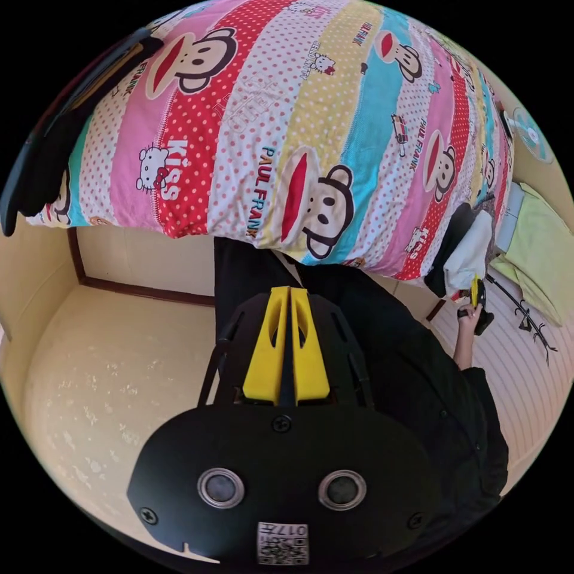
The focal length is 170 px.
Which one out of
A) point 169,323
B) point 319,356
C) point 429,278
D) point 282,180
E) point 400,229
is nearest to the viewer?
point 319,356

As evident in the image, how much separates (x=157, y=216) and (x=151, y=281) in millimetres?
1031

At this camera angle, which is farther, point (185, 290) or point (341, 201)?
point (185, 290)

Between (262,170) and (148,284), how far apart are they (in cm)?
123.9

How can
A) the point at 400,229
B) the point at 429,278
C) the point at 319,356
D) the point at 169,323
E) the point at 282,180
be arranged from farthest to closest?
the point at 169,323
the point at 429,278
the point at 400,229
the point at 282,180
the point at 319,356

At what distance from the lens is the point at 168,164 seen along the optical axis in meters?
0.196

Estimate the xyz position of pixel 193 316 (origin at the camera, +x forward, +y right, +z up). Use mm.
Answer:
(1018, -637, -160)

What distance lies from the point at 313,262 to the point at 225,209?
22.3 cm

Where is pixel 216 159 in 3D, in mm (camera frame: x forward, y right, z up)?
(218, -122, 225)

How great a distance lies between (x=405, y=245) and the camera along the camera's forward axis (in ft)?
1.358

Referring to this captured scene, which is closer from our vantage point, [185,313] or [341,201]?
[341,201]

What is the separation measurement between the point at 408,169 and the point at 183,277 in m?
1.276

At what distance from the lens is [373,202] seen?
32.8 centimetres

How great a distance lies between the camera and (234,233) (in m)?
0.320

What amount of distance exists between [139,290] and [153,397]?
0.814 m

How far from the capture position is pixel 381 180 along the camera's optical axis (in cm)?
30.5

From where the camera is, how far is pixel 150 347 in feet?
2.304

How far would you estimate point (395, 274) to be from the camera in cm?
48.6

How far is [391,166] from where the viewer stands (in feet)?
0.943

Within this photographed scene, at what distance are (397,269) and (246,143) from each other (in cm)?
51.8

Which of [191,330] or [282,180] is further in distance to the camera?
[191,330]

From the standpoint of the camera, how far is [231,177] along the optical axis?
0.792ft

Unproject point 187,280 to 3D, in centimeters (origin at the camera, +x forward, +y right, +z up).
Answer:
(104.2, -69.9, 8.2)
